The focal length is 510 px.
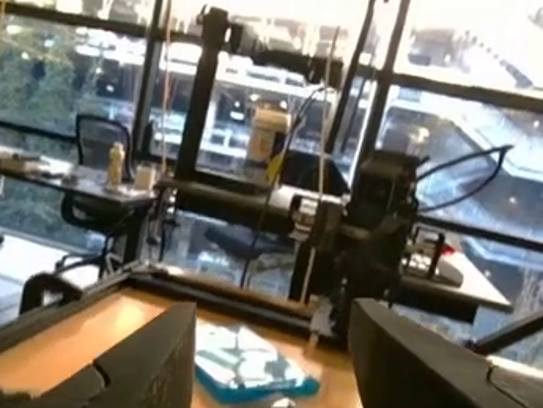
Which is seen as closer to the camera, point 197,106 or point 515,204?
point 197,106

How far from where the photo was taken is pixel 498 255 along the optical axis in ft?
10.820

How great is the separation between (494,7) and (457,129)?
0.745 metres

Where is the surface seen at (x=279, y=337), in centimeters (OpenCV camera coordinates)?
(1.0, 19.7, 74.1)

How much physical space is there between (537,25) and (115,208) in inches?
106.63

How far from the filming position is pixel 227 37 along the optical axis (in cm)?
118.8

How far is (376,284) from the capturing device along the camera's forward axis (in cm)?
74.2

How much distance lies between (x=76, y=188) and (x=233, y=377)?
1.705 m

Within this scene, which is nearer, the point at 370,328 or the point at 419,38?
the point at 370,328

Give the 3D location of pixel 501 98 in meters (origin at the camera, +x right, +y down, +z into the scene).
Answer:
(1.390, -0.637, 3.281)

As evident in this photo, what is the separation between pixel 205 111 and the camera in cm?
120.2

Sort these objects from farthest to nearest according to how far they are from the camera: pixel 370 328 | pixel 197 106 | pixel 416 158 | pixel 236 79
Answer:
pixel 236 79
pixel 197 106
pixel 416 158
pixel 370 328

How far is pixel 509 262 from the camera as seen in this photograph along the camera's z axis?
3.286m

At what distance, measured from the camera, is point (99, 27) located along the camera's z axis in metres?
3.453

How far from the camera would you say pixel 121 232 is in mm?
2667

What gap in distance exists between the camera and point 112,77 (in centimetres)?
346.6

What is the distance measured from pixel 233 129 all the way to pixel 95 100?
1.134 metres

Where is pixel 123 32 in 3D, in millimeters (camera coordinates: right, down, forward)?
(-1002, -1152, 3424)

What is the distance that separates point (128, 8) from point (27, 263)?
1855 mm

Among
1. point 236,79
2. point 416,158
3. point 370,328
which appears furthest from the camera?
point 236,79

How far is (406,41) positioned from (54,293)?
10.438ft

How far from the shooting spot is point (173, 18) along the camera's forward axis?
322.6 cm

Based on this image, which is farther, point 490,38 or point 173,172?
point 490,38
